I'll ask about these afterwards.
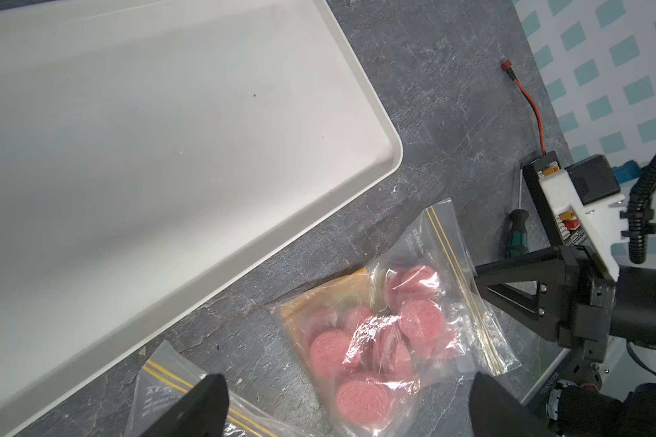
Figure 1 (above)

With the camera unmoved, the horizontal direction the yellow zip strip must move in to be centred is left.
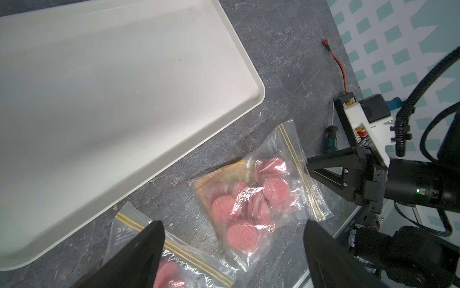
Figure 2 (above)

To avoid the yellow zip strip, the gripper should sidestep left.
